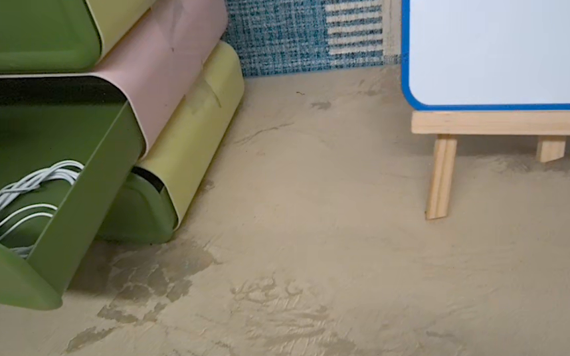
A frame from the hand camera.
The camera sees the spot at (358, 216) at a depth of 374 millimetres.
The photo places the spot at (190, 230) at a depth of 394 millimetres.
Of the spot at (357, 341) and the spot at (232, 219), the lower depth value goes to the spot at (357, 341).
The spot at (528, 16) appears at a camera distance of 284 millimetres.
From the look of it, the spot at (359, 137) is 447 millimetres from the camera.
